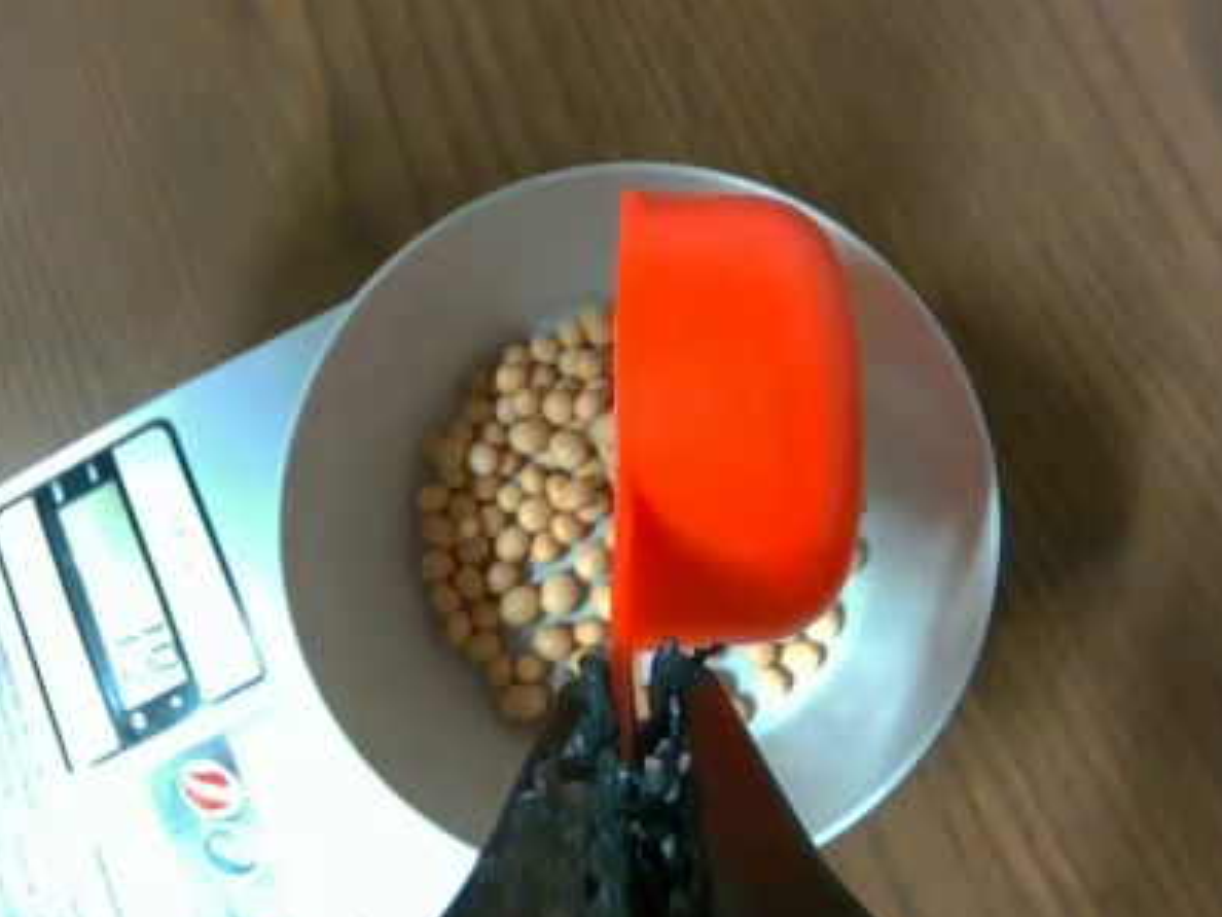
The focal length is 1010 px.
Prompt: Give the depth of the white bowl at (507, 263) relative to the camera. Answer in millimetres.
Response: 191 millimetres

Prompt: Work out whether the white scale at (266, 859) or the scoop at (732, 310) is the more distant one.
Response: the white scale

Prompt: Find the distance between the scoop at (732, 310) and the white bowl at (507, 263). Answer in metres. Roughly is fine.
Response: 0.08 metres

